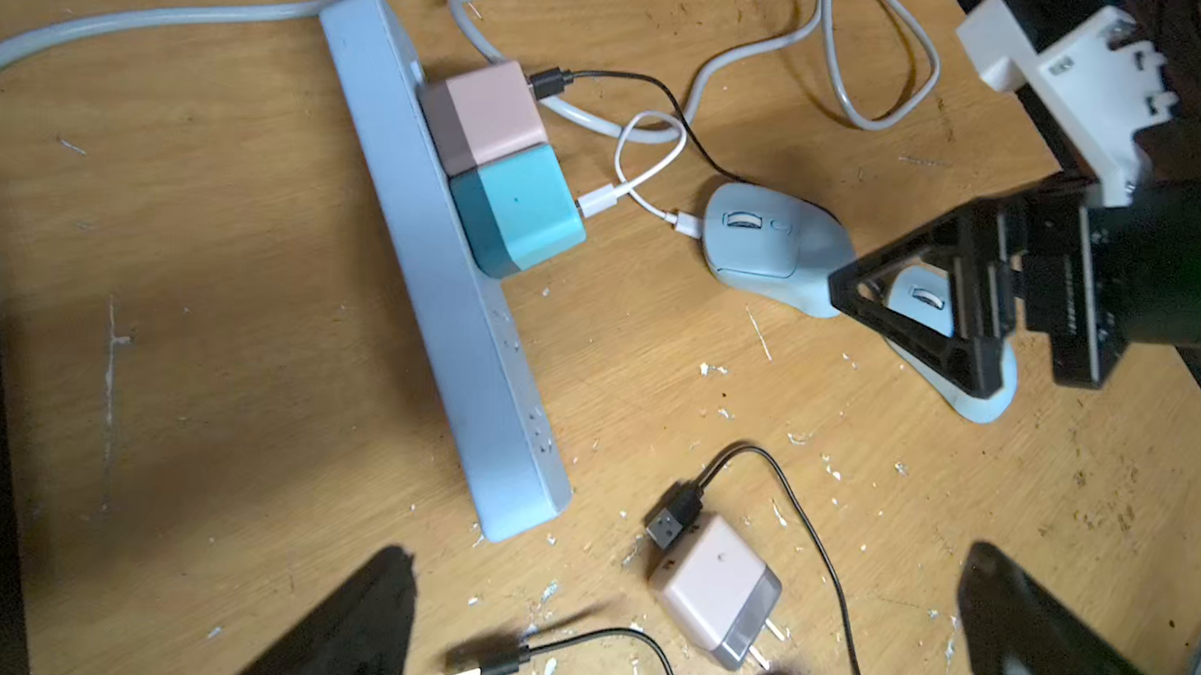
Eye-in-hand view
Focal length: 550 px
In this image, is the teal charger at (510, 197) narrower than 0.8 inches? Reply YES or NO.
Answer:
NO.
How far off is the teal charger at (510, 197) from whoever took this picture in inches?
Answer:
8.9
